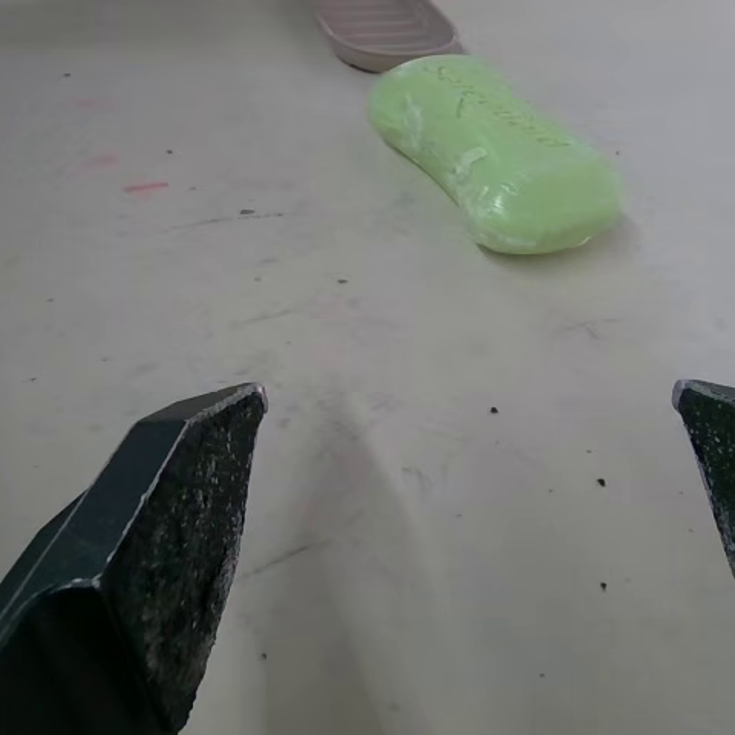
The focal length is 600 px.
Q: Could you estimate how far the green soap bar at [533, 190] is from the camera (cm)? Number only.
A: 16.1
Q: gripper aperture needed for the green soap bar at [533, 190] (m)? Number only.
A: 0.037
